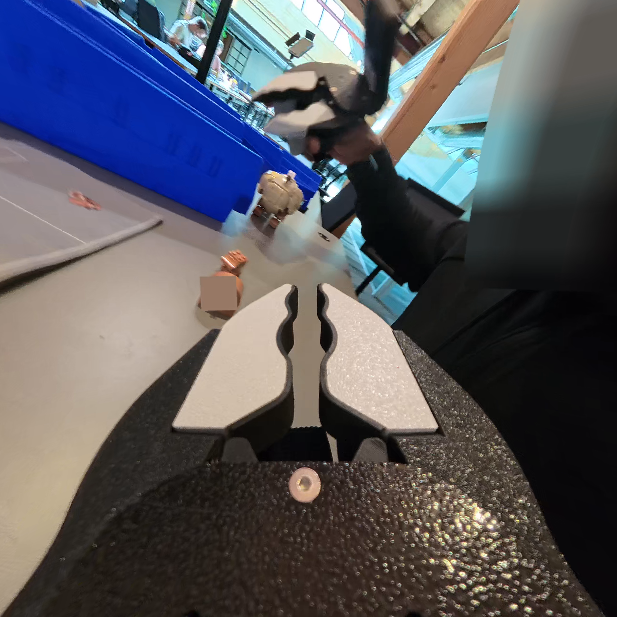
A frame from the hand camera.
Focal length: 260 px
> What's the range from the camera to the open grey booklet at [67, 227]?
around 192 millimetres
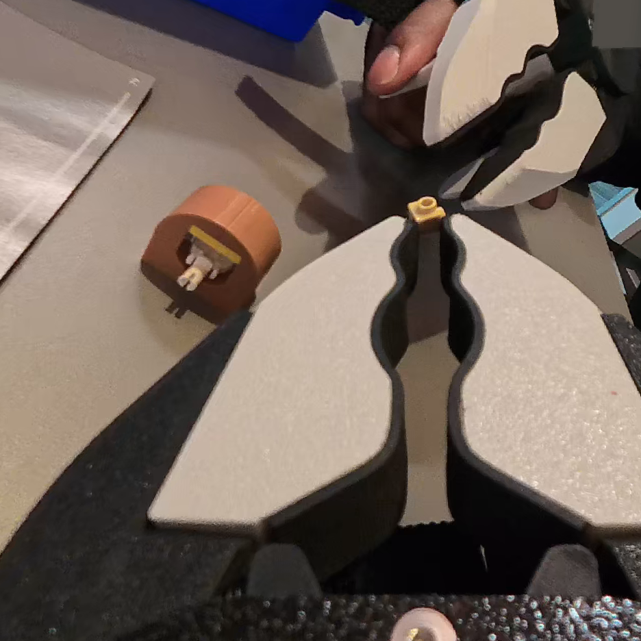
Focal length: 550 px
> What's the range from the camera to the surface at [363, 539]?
around 77 millimetres
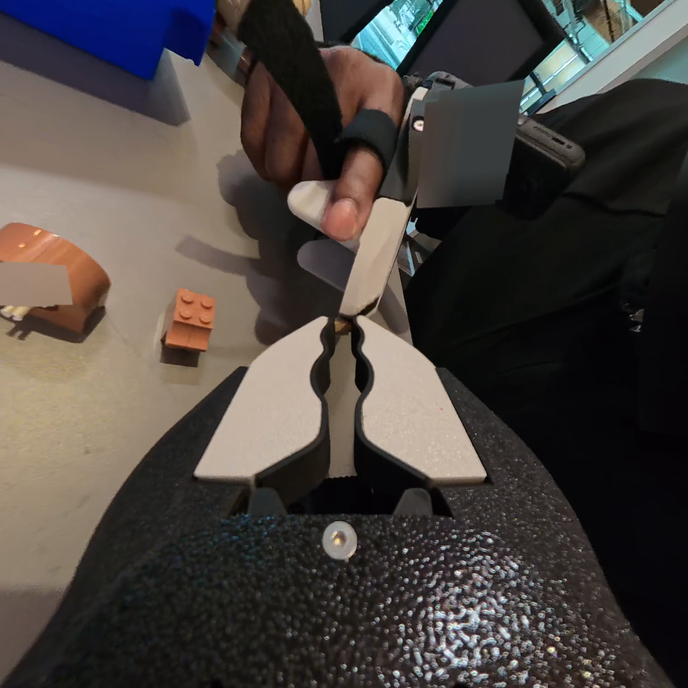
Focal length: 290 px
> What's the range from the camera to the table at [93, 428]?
around 108 millimetres
